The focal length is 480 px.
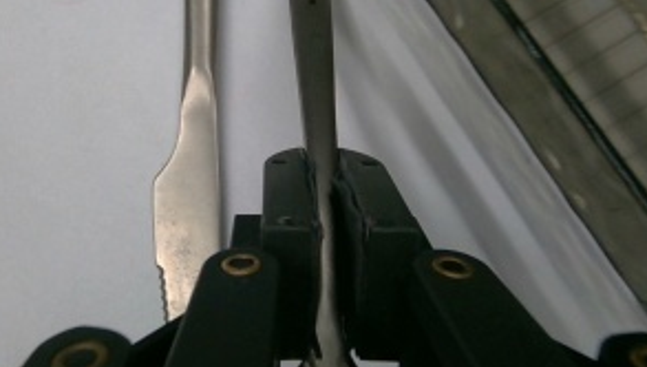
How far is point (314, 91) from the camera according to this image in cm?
12.4

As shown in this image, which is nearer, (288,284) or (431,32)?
(288,284)

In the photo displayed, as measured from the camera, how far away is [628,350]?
0.062 m

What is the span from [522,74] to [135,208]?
0.386ft

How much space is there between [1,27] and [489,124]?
16.2 centimetres

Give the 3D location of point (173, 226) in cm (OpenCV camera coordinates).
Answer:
(-4.5, 1.3, 14.2)

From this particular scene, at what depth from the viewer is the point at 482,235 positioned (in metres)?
0.146

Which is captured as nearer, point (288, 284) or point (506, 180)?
point (288, 284)

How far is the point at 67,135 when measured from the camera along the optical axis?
0.145 metres

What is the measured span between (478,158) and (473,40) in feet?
0.114

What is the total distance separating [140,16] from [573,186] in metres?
0.142

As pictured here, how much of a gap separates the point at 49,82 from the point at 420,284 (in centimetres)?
13.6

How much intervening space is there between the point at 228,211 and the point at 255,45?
0.053 m

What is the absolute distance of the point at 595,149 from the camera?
12.5cm

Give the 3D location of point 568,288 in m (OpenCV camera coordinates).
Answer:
(0.068, 0.029, 0.145)

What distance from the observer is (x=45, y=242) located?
0.141 m

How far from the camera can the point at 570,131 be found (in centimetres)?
13.0

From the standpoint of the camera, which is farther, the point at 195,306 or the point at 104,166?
the point at 104,166

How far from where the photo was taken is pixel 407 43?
15.3cm

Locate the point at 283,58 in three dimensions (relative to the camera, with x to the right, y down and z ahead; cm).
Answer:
(-1.3, -4.0, 15.0)

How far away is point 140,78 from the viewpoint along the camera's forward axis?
0.484 feet
